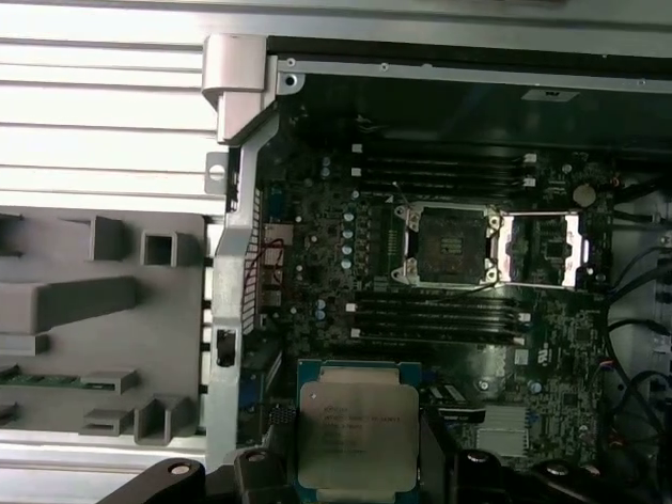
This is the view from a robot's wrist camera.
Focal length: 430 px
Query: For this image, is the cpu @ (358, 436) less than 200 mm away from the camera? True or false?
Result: true
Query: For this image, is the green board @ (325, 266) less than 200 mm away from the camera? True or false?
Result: false
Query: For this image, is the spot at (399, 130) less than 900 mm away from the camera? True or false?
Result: true
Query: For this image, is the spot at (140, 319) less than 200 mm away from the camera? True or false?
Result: false
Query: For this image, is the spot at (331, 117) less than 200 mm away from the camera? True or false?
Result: false
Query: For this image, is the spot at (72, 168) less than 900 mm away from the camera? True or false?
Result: true
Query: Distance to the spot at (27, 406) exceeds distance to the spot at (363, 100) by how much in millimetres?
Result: 111
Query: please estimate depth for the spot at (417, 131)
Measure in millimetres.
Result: 359
